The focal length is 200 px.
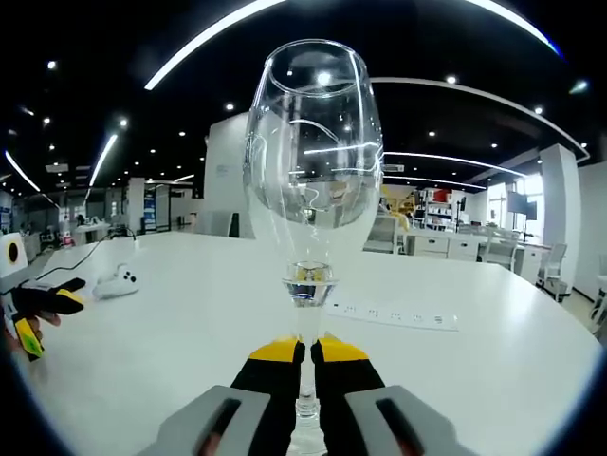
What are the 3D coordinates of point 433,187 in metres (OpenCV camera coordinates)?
(3.341, -1.311, 4.364)

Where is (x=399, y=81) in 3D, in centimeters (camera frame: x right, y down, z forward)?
(122.7, -205.1, 181.3)

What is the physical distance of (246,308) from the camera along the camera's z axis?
343mm

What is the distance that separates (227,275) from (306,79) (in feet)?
1.700

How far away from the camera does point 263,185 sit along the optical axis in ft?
0.249

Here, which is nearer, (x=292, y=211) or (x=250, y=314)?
(x=292, y=211)

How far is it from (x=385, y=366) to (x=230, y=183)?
2608 millimetres

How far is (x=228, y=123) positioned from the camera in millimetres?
2634

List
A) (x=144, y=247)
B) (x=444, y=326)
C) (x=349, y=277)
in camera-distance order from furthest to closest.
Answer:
(x=144, y=247) → (x=349, y=277) → (x=444, y=326)

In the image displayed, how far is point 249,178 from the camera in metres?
0.079

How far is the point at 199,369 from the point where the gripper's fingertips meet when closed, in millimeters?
176

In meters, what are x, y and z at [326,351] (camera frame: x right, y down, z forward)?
(0.010, 0.054, 0.084)

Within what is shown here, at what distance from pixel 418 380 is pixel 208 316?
329 mm

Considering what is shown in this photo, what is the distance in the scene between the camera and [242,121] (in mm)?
2467

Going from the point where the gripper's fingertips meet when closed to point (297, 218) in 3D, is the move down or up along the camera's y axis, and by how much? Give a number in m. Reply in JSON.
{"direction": "up", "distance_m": 0.062}

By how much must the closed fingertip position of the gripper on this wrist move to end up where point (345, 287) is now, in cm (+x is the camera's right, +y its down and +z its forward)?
(8.4, 6.4, 33.8)

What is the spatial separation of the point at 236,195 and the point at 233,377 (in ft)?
7.855

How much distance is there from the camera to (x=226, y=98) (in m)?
2.377

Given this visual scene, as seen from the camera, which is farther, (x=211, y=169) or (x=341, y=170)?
(x=211, y=169)

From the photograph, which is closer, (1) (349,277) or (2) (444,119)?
(1) (349,277)

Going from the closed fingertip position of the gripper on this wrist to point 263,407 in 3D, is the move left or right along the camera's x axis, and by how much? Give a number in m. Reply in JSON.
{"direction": "left", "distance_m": 0.024}

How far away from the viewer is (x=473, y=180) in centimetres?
371.4

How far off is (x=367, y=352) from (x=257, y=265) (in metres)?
0.459

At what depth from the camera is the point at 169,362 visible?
169 mm

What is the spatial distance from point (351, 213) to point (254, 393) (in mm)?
76

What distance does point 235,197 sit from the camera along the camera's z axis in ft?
7.672

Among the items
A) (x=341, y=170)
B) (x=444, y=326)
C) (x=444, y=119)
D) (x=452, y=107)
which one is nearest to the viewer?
(x=341, y=170)
